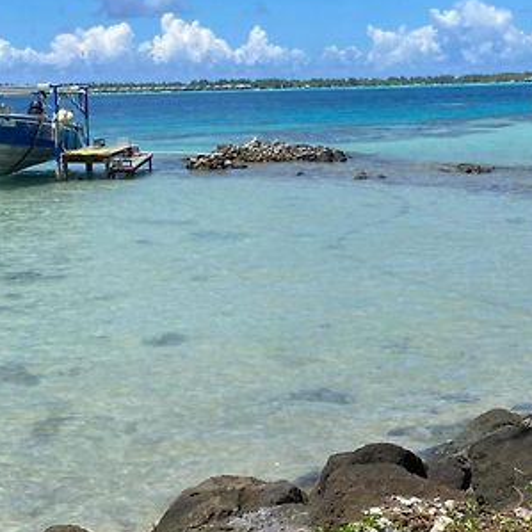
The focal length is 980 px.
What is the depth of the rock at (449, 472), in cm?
527.0
